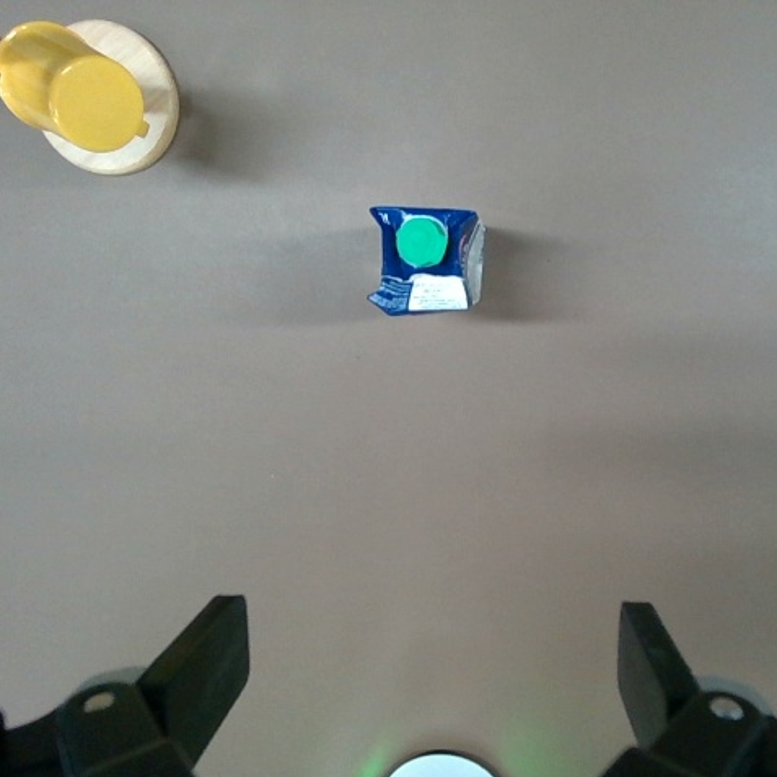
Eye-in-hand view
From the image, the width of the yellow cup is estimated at 0.069 m.
